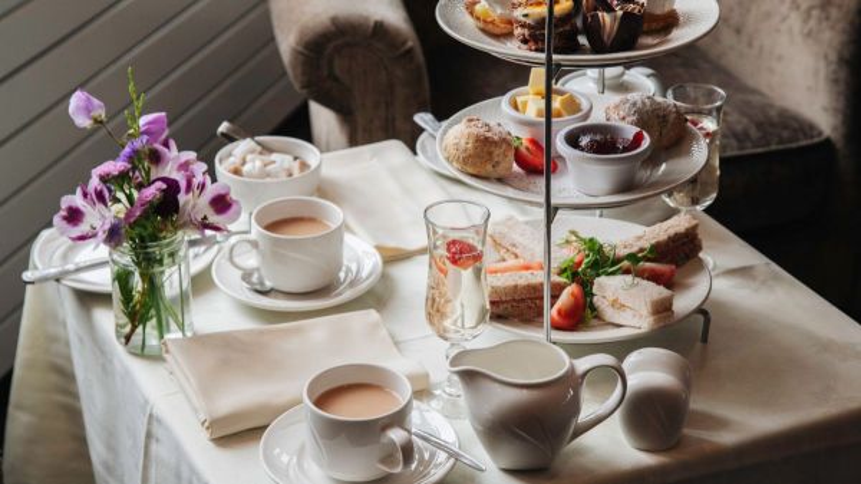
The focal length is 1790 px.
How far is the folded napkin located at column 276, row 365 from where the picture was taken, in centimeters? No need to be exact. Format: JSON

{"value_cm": 151}

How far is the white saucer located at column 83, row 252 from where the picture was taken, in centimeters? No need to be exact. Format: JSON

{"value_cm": 170}

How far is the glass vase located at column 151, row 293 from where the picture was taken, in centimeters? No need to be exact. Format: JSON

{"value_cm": 154}

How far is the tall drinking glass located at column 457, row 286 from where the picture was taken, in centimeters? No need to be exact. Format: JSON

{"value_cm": 147}

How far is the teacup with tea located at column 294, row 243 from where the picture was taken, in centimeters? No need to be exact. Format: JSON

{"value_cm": 160}

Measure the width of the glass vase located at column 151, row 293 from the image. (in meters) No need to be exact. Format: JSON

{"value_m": 0.07}

